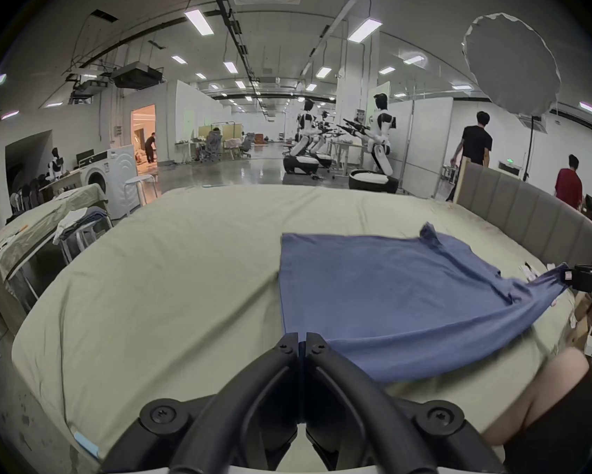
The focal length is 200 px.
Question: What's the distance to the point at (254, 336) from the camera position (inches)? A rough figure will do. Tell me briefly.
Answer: From the viewpoint of this photo, the point at (254, 336) is 10in away.

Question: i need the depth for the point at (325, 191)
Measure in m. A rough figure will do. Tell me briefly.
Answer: The point at (325, 191) appears at a camera distance of 1.01m.

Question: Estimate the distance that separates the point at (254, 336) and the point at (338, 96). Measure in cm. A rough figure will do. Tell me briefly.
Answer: Straight-line distance, the point at (254, 336) to the point at (338, 96): 709cm.

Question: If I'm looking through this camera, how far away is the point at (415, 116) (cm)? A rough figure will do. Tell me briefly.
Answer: From where the picture was taken, the point at (415, 116) is about 272cm away.

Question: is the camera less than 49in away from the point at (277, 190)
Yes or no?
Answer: yes

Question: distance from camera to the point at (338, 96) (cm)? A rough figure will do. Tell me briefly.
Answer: Measured from the camera, the point at (338, 96) is 533cm away.

